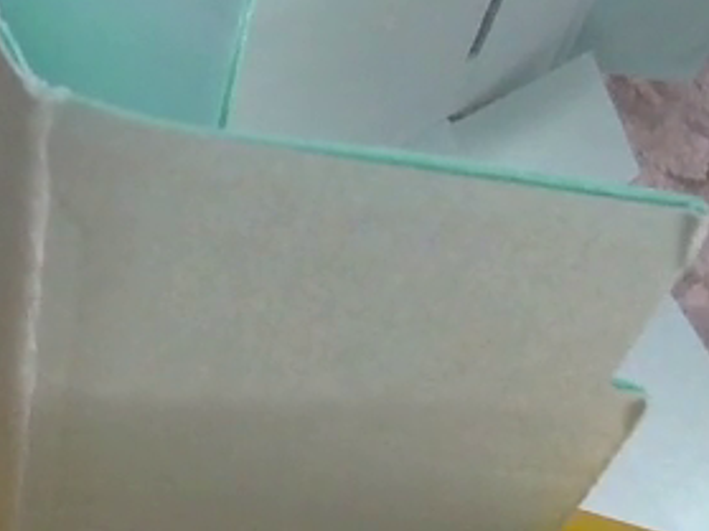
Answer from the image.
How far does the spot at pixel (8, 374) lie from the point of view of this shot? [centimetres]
6.5 centimetres
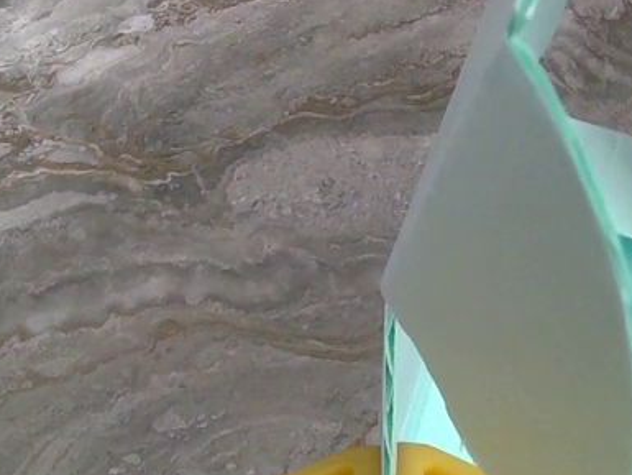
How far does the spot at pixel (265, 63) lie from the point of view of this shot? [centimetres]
30.8 centimetres
